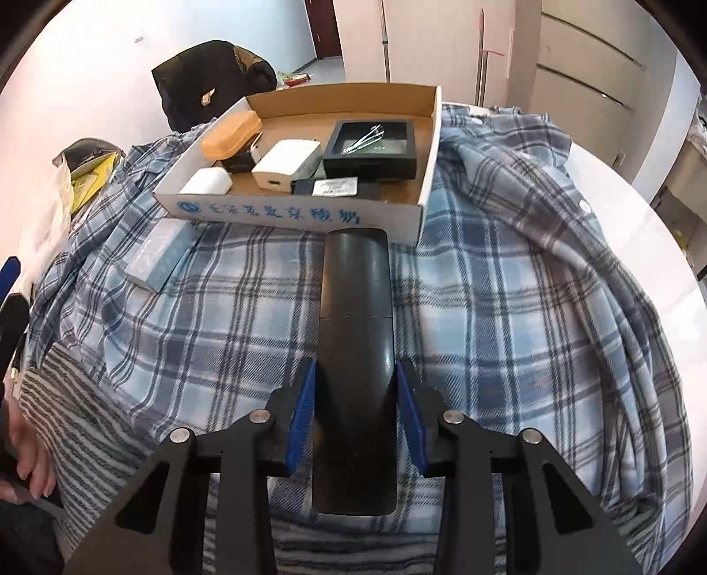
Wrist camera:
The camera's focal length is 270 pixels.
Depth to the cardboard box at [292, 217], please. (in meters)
about 0.18m
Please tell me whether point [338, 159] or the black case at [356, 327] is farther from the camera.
point [338, 159]
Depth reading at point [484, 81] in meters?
about 0.88m
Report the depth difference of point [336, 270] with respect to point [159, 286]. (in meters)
about -0.04m
